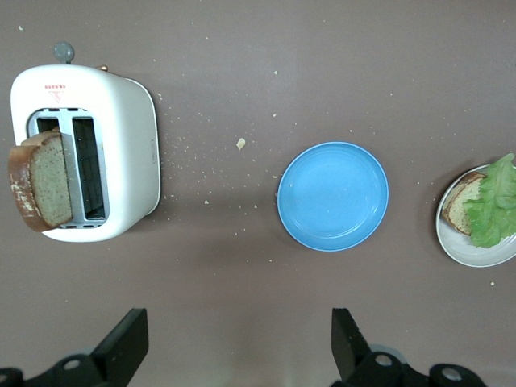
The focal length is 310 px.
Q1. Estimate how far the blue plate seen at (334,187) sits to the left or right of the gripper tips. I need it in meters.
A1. Right by 0.143 meters.

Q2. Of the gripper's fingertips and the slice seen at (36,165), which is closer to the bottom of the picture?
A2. The gripper's fingertips.

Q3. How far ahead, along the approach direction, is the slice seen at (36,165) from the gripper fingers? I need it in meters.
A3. 0.172 meters.

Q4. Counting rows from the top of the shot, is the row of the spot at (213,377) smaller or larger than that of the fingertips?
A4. Larger.

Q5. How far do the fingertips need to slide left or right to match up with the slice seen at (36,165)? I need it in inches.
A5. Left by 9.0 inches.

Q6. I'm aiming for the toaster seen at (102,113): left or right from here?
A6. Left.

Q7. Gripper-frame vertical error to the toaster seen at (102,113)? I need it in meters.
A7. Up by 0.145 meters.

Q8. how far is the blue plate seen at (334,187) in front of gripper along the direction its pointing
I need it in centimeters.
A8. 41.0 centimeters.

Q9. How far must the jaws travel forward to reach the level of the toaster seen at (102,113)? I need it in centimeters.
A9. 22.5 centimeters.

